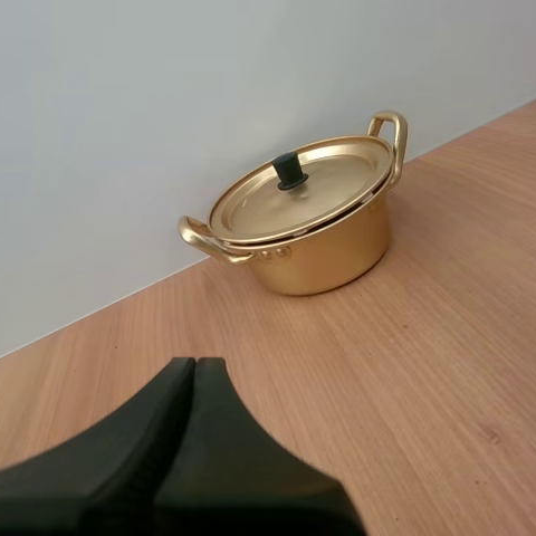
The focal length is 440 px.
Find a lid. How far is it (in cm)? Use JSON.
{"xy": [299, 190], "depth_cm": 36.3}
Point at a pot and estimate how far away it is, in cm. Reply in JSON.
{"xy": [305, 218], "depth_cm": 32.0}
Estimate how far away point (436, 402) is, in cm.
24.2
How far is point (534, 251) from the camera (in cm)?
30.2
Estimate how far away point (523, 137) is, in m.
0.433
